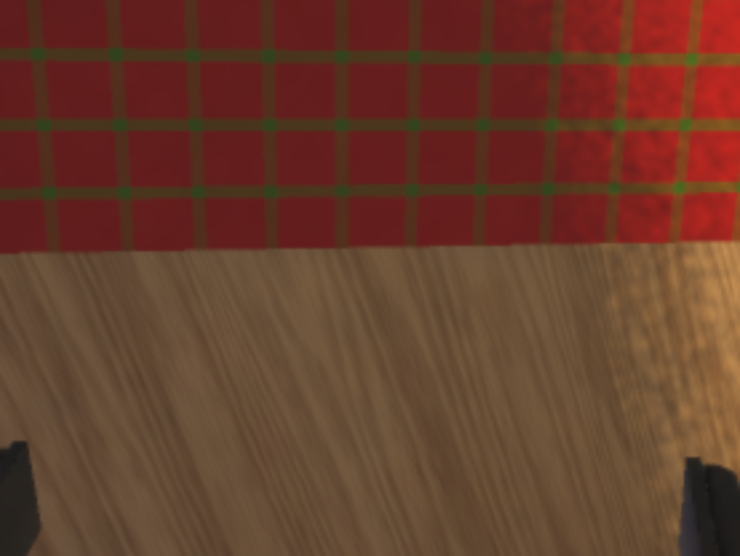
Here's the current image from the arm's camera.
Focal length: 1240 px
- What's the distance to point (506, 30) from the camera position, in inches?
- Approximately 14.8in.
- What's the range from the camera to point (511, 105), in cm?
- Approximately 38.8cm.
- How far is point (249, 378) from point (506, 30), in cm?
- Approximately 14.5cm.
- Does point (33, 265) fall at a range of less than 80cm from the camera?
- Yep.
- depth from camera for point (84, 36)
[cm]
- Approximately 37.5cm.
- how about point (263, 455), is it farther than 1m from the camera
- Nope.
